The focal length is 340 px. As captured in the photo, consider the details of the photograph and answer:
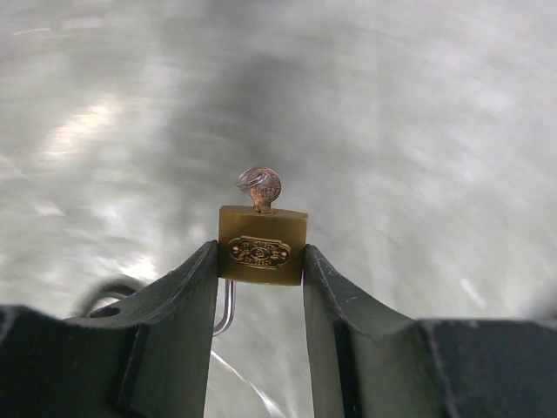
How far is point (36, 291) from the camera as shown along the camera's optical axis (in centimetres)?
17.5

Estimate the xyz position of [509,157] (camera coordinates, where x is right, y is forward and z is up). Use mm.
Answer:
(167, 243, 39)

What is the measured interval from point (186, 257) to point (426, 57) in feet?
0.60

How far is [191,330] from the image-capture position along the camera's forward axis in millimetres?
90

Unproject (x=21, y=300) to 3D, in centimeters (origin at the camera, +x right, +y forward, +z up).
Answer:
(-13.2, 17.4, -4.6)

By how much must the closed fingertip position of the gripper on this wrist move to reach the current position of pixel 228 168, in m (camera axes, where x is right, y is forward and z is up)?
(-0.021, 0.035, 0.041)

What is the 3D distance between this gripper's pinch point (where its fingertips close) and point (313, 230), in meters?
0.07

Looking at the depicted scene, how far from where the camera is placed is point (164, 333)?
0.07 m

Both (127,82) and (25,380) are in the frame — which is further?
(127,82)

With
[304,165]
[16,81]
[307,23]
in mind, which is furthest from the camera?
[304,165]

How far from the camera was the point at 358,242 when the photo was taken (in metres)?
0.23

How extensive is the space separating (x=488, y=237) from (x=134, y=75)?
0.27 meters

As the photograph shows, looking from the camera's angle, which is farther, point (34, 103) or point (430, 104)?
point (430, 104)

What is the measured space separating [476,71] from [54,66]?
0.23 m

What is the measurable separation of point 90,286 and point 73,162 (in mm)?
68

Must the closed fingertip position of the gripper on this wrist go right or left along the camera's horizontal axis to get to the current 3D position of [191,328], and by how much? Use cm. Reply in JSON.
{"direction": "left", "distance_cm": 1.7}

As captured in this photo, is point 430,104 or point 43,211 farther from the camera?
point 430,104

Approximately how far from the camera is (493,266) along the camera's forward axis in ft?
0.90

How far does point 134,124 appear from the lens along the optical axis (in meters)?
0.16

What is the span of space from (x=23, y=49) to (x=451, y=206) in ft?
0.85

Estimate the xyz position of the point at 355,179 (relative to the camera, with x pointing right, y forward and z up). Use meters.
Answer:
(0.048, 0.211, 0.019)

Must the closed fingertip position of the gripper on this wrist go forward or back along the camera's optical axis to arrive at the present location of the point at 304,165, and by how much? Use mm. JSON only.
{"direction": "forward", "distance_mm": 48}

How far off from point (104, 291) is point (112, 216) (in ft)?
0.14

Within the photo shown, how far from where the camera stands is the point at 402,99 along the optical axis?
0.666 ft

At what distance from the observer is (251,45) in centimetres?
16.9

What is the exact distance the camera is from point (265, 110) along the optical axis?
181 mm

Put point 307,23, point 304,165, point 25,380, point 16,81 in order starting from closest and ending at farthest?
point 25,380 → point 16,81 → point 307,23 → point 304,165
